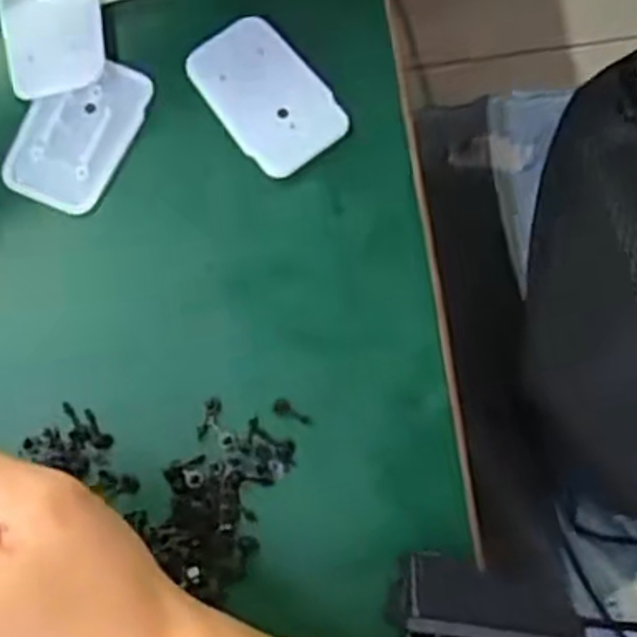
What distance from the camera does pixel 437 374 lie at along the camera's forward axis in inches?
15.65

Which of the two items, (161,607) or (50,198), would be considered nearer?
(161,607)

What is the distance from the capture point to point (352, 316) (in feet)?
1.302

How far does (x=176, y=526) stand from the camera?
372 mm

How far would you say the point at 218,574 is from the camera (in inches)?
14.56

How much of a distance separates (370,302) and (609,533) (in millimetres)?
219

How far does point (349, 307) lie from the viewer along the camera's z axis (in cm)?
39.8

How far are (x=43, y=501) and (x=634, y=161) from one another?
0.305m

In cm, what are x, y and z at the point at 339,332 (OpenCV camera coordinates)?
(0.9, 0.6, 39.5)

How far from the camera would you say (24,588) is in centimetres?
27.7

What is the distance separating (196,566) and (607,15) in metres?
1.068

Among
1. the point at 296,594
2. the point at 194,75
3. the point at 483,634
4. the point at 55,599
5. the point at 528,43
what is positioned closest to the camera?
the point at 55,599

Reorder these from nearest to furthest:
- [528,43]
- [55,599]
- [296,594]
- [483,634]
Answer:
[55,599] → [483,634] → [296,594] → [528,43]

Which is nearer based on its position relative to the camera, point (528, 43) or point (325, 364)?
point (325, 364)

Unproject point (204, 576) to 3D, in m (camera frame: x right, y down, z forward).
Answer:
(-0.044, 0.100, 0.369)

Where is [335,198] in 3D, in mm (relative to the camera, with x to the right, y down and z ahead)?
(7, -51, 410)

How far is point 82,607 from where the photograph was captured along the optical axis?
282 mm

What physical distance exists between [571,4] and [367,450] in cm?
100.1

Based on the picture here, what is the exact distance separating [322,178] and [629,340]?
16.8 cm

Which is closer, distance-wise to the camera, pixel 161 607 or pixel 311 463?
pixel 161 607

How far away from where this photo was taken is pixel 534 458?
510mm

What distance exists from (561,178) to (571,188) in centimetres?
1.1

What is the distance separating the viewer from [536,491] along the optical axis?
1.650 ft
